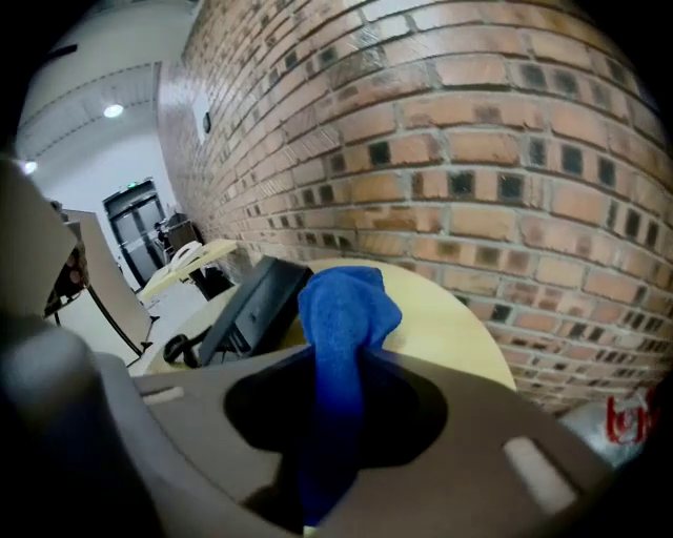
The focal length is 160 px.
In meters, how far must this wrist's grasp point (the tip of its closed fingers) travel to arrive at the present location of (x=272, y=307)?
0.094

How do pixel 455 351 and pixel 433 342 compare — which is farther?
pixel 433 342

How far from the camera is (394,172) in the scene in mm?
254

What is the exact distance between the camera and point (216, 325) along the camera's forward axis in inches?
7.50

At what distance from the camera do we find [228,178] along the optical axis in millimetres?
628

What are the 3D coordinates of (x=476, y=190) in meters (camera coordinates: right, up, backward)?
(0.221, 0.125, -0.187)

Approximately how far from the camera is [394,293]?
0.882 feet

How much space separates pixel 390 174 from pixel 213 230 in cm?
168.7

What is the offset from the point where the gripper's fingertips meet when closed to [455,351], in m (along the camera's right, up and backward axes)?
(0.151, -0.047, -0.046)

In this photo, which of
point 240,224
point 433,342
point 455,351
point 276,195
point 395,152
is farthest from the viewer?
point 240,224

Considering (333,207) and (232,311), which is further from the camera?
(333,207)

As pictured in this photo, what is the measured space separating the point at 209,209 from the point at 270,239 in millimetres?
977

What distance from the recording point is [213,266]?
182.3 cm

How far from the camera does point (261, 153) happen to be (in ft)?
1.386

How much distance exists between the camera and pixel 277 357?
0.077 metres

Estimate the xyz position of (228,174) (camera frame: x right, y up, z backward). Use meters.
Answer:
(-0.528, 0.460, -0.616)

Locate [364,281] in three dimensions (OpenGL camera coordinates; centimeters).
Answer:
(2.3, -1.0, -13.4)

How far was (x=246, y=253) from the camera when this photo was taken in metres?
0.960

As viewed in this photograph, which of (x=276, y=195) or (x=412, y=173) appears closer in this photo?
(x=412, y=173)

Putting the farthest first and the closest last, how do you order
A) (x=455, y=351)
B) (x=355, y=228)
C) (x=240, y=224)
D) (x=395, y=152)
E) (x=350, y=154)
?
(x=240, y=224) → (x=355, y=228) → (x=350, y=154) → (x=395, y=152) → (x=455, y=351)

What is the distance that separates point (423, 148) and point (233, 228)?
1062mm

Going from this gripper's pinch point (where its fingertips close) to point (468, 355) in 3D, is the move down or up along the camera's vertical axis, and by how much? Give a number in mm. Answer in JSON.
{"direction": "down", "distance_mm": 50}

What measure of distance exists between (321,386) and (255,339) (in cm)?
10.5

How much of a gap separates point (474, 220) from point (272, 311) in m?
0.333

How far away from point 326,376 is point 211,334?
0.652 ft

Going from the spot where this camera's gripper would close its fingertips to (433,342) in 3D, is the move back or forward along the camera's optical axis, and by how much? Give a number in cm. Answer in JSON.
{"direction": "forward", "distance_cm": 6.7}

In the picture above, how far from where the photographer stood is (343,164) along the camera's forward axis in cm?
30.1
